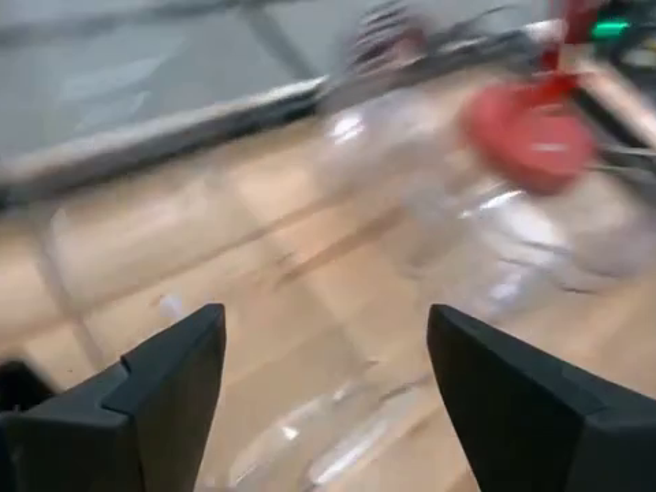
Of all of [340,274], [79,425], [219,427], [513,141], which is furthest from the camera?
[513,141]

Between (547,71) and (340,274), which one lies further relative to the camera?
(547,71)

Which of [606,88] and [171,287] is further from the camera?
[606,88]

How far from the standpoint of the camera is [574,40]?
466 mm

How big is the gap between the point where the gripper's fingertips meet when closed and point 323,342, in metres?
0.232

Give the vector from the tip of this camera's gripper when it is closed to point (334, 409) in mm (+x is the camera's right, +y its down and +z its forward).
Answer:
(2, 95, 202)

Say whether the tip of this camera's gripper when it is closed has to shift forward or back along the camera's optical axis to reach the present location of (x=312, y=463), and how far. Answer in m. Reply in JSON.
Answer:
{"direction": "forward", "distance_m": 0.178}

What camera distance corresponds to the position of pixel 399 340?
0.358 meters

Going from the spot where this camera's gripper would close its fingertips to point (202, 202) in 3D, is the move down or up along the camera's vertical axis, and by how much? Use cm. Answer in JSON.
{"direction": "up", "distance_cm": 5.6}

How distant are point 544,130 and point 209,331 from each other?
21.39 inches

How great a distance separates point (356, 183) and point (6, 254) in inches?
11.68

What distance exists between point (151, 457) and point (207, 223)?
310 mm

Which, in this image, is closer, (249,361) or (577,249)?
(249,361)

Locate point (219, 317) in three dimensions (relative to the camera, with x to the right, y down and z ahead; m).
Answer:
(-0.024, 0.016, 0.097)

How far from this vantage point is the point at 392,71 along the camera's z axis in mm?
532

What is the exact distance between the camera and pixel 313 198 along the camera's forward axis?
0.406 meters

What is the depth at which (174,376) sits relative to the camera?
0.068 m

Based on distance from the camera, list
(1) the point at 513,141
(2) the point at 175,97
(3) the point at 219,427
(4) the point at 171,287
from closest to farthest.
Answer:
1. (3) the point at 219,427
2. (4) the point at 171,287
3. (2) the point at 175,97
4. (1) the point at 513,141

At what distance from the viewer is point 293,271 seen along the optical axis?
0.360 m

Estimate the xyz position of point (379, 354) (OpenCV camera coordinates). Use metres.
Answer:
(0.039, 0.084, 0.346)

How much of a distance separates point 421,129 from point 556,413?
1.556 feet

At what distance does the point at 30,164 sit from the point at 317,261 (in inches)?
9.20

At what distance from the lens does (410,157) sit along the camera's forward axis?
18.78 inches

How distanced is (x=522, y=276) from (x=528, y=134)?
0.586 ft

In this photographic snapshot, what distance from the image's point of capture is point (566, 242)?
48.5 centimetres

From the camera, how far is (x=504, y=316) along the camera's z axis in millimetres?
405

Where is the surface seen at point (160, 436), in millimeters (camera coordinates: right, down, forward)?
(-25, 28, 63)
